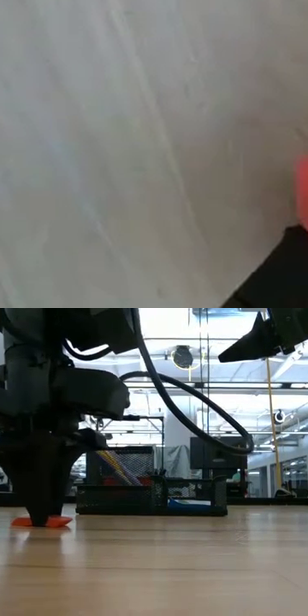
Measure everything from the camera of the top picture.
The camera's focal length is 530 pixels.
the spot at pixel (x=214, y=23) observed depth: 10 cm
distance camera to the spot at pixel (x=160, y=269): 11 cm
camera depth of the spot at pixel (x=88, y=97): 11 cm
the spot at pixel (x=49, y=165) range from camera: 11 cm
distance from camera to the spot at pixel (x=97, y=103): 11 cm
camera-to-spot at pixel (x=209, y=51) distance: 10 cm
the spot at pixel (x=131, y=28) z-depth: 10 cm
